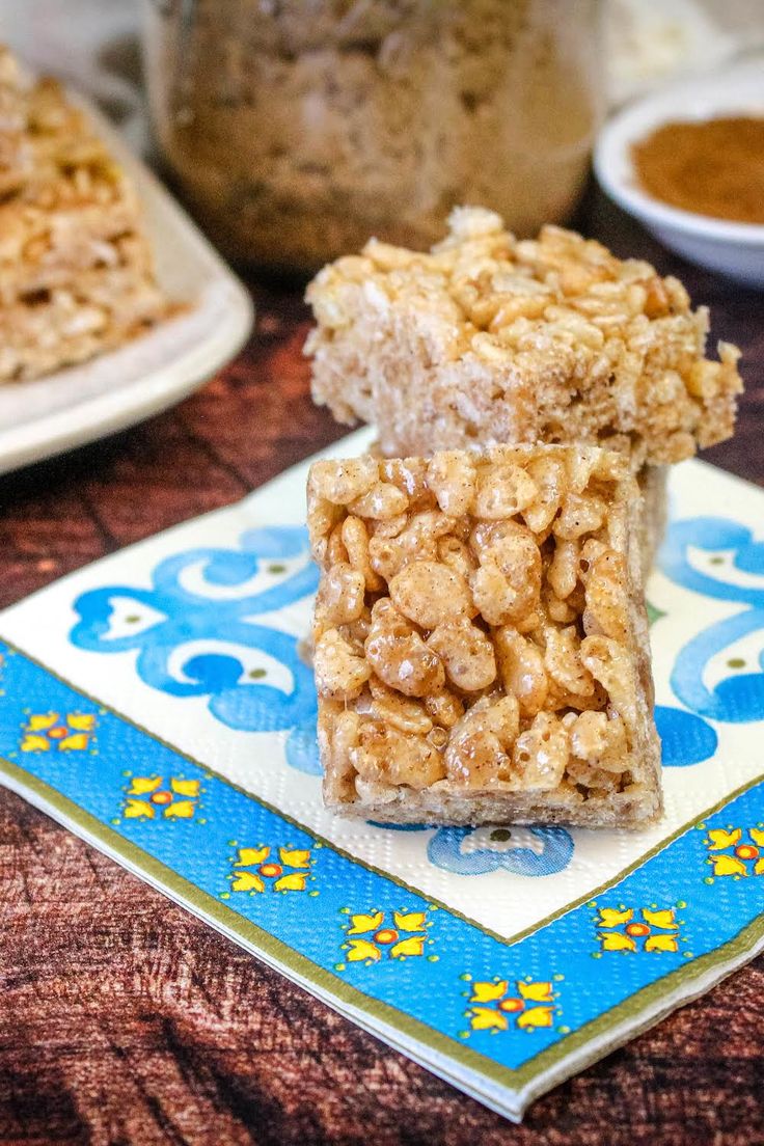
What length does the cereal treat on napkin located at [516, 345] have? Measure in centimeters. Round it. Answer in JSON.
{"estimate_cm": 6}

